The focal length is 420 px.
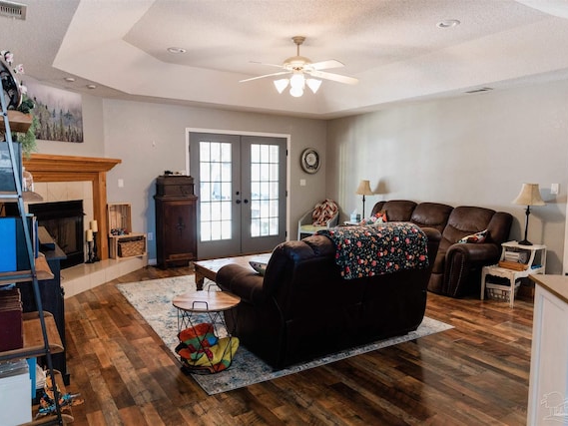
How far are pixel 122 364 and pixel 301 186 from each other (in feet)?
17.2

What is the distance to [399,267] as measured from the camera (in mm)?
3096

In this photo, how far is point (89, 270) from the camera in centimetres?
515

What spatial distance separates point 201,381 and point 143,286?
2.57 meters

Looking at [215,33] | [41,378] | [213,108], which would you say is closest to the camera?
[41,378]

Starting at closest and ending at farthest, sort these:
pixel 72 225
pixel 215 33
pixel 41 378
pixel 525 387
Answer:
pixel 41 378
pixel 525 387
pixel 215 33
pixel 72 225

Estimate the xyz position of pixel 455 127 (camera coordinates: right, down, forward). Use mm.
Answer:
(2318, -1160, 5740)

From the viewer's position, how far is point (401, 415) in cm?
249

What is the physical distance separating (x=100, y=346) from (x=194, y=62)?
12.4 ft

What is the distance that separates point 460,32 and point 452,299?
9.36 feet

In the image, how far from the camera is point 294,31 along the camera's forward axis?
429 cm

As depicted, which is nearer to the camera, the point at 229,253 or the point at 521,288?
the point at 521,288

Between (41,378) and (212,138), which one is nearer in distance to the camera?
(41,378)

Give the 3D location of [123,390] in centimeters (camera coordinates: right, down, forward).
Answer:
(-105, 116, 275)

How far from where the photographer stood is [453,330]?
3858mm

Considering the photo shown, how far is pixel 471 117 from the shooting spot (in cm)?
554

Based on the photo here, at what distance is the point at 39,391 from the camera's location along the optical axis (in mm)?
2306

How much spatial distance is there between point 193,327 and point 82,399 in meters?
0.85

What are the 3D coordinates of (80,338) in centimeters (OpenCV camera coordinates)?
(-173, 107, 356)

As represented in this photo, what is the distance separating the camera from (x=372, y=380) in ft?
9.52

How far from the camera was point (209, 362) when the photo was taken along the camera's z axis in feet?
9.73

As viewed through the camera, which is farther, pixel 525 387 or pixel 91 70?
pixel 91 70

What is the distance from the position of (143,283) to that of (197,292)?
2.38m
